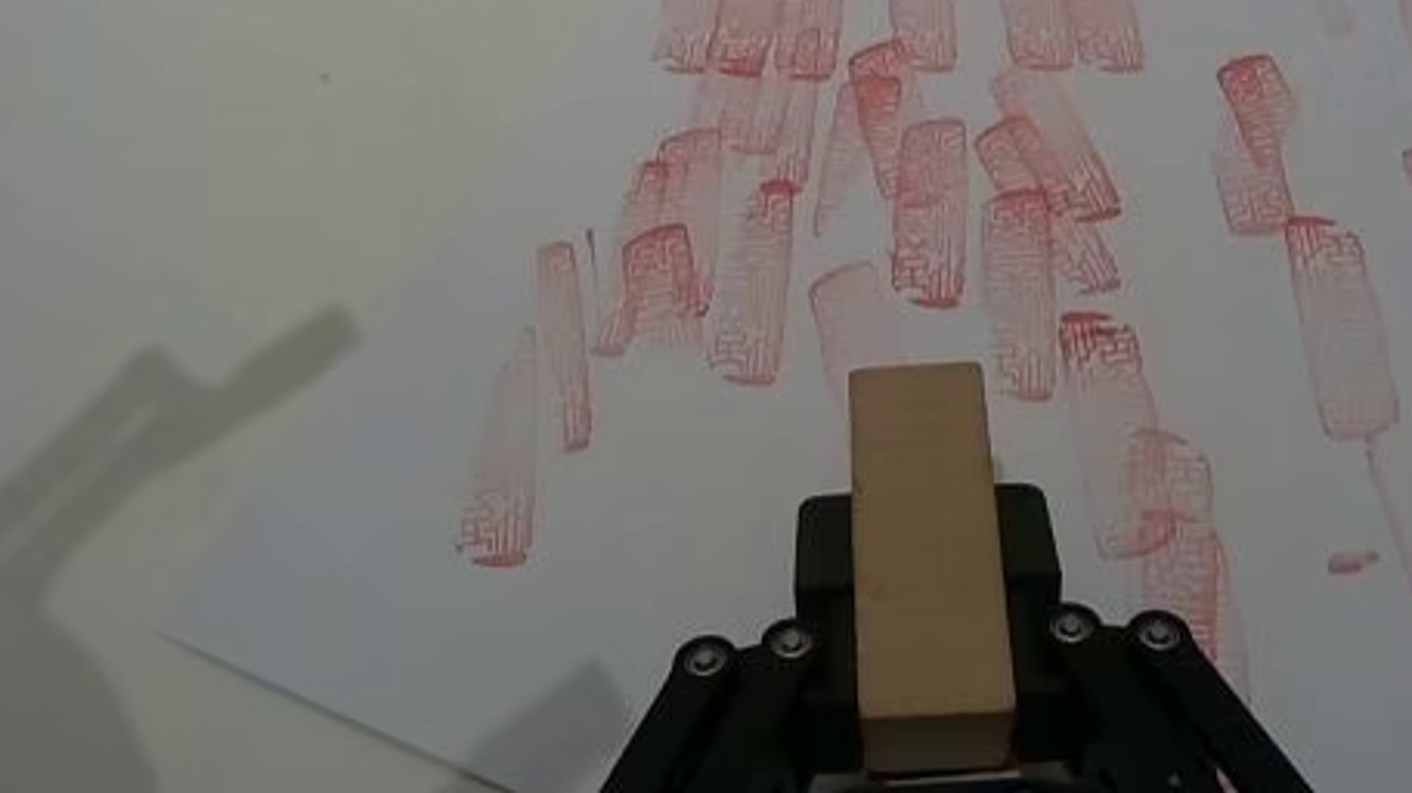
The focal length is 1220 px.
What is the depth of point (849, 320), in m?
0.21
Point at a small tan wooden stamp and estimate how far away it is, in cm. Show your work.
Position in the image: (924, 506)
Endpoints: (852, 570), (1000, 563)
Apparent size = sqrt((1000 - 852)^2 + (570 - 563)^2) = 148 px
Actual size: about 1.9 cm
Distance from the camera = focal length * actual size / apparent size = 1220 * 1.9 / 148 = 15.7 cm
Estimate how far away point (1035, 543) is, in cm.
15.7
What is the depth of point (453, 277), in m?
0.21
